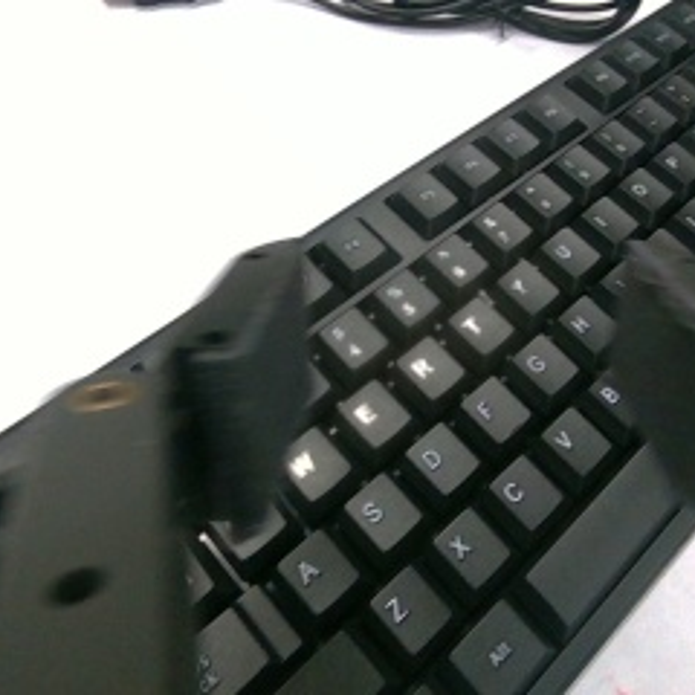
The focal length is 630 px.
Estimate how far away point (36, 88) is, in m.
0.219
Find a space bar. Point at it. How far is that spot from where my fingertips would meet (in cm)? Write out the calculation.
Where the fingertips would meet: at (448, 320), depth ≈ 10.8 cm
Space bar: at (574, 571), depth ≈ 14.3 cm
Ahead = object depth - fingertip depth = 14.3 - 10.8 = 3.5 cm
Right of the fingertips ≈ 3.0 cm
Down from the fingertips ≈ 5.6 cm
Distance = √(ahead² + right² + down²) = √(3.5² + 3.0² + 5.6²) = 7.3 cm
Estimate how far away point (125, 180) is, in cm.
20.3
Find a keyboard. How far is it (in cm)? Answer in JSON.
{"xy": [476, 528], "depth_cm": 14.3}
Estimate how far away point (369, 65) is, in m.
0.242
